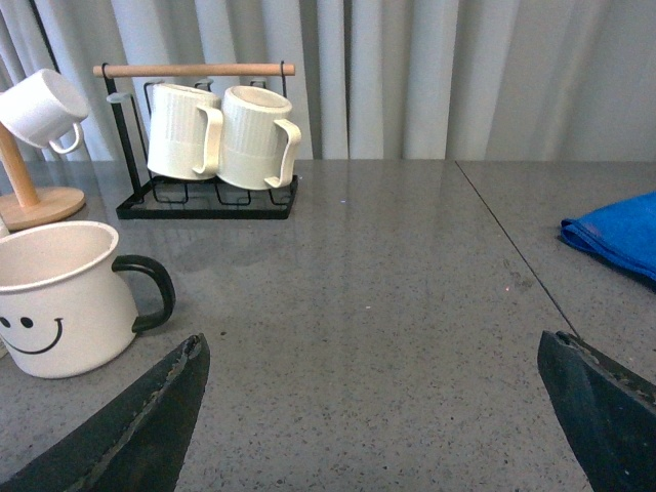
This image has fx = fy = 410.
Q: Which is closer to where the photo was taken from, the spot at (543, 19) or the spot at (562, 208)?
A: The spot at (562, 208)
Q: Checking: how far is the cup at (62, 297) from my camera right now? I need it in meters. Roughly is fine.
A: 0.26 m
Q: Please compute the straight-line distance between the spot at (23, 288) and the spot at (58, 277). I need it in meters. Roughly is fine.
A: 0.02 m
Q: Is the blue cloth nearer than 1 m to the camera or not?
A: Yes
